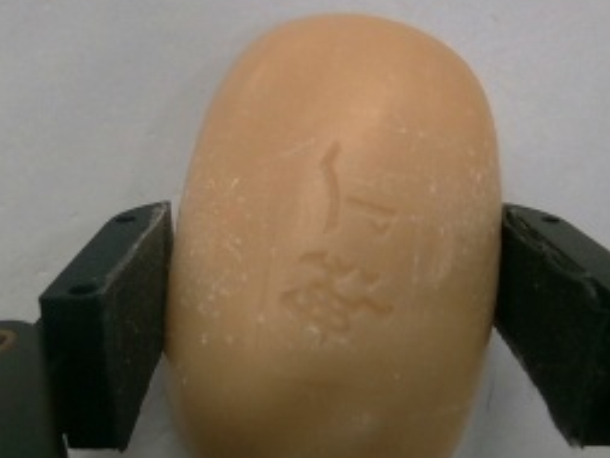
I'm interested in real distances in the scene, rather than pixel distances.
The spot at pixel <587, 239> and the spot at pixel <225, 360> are 6 cm apart.
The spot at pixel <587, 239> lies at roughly 8 cm from the camera.
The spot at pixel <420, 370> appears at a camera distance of 8 cm.
